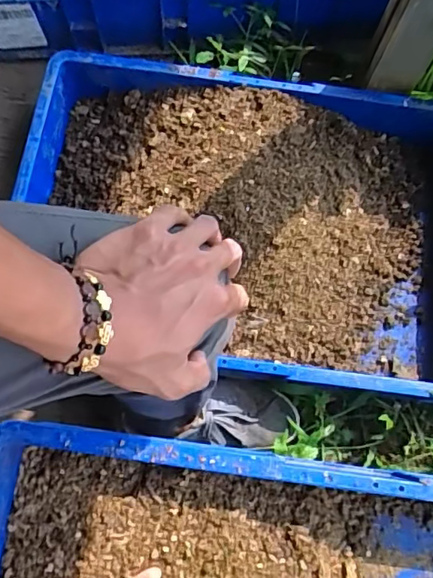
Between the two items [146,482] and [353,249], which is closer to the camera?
[146,482]

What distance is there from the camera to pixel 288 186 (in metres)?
0.767

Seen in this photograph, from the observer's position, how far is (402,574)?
59.6 cm

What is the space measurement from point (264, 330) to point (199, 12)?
0.562m

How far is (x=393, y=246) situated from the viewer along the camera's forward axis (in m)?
0.877

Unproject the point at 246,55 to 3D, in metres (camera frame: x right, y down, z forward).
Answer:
(0.051, -0.401, 0.890)

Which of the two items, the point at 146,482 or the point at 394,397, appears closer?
the point at 146,482

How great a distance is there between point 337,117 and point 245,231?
0.300 metres

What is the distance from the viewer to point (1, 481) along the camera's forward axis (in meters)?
0.534

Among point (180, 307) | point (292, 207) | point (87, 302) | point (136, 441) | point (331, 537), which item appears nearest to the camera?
point (87, 302)

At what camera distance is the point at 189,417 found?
677 millimetres

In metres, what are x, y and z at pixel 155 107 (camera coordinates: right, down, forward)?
(-0.100, -0.299, 0.862)

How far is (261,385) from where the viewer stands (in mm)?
818

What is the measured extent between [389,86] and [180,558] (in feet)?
2.376

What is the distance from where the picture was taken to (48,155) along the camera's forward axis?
841mm

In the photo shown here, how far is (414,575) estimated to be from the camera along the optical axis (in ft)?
1.958

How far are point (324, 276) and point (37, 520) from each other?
1.604 feet

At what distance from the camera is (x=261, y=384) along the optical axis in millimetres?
818

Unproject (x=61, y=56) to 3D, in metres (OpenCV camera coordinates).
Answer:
(-0.242, -0.362, 0.816)

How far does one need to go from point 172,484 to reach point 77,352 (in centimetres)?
30.9

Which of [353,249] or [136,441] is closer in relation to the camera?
[136,441]

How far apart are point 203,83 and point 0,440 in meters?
0.599

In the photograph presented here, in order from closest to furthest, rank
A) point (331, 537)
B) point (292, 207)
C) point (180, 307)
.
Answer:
point (180, 307) → point (331, 537) → point (292, 207)
